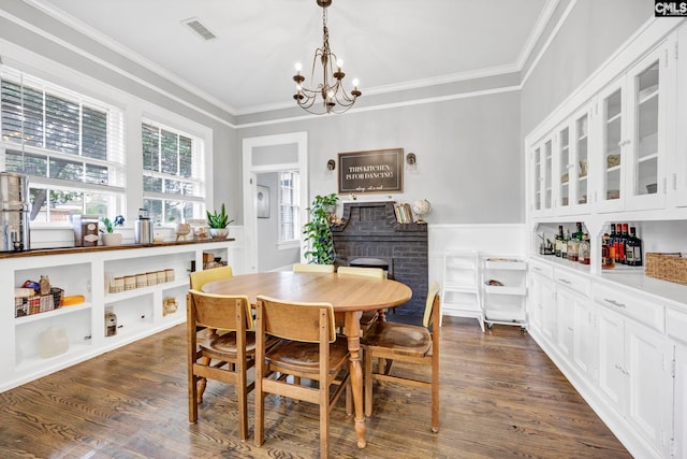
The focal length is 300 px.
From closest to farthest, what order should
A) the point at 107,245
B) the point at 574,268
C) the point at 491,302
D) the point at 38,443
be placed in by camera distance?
the point at 38,443
the point at 574,268
the point at 107,245
the point at 491,302

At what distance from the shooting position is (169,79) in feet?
12.6

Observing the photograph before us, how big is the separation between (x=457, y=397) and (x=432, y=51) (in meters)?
3.42

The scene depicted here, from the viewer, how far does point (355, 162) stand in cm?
437

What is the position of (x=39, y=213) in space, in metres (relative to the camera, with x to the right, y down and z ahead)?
(-2.72, -0.14, 2.66)

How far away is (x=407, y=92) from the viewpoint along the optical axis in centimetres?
412

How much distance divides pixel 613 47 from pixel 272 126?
165 inches

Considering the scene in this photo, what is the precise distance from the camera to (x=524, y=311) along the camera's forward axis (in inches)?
133

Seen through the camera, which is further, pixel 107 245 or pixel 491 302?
pixel 491 302

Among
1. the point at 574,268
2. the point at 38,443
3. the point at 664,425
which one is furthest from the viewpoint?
the point at 574,268

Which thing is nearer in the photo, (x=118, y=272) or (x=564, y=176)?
(x=564, y=176)

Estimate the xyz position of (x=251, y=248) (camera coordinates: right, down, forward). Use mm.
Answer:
(-1581, 333, 5133)

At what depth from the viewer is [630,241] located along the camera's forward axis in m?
2.14

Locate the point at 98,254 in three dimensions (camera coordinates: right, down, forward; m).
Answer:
(-2.29, 0.23, 2.78)

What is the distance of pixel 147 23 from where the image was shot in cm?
288

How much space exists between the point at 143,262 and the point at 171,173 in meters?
1.24

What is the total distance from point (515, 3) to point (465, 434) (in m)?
3.40

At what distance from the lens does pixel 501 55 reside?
3443 mm

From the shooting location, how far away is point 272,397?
6.93 feet

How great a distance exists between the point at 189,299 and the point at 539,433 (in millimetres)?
2175

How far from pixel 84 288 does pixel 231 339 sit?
2.02m

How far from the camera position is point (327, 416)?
1.50 meters

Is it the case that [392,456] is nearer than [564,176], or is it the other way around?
[392,456]
